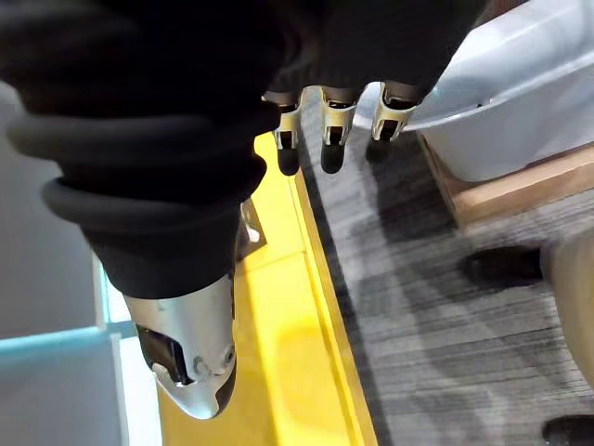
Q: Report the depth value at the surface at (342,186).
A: 67.4 centimetres.
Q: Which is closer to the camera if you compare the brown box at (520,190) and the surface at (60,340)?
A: The brown box at (520,190).
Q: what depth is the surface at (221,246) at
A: 6.2 centimetres.
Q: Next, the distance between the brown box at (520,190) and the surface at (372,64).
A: 45.9 centimetres.
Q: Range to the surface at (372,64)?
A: 6.2 centimetres.
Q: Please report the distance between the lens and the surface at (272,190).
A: 48.2 centimetres.
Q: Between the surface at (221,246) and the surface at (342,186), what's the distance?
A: 63.7 centimetres.
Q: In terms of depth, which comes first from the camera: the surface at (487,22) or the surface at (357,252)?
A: The surface at (487,22).
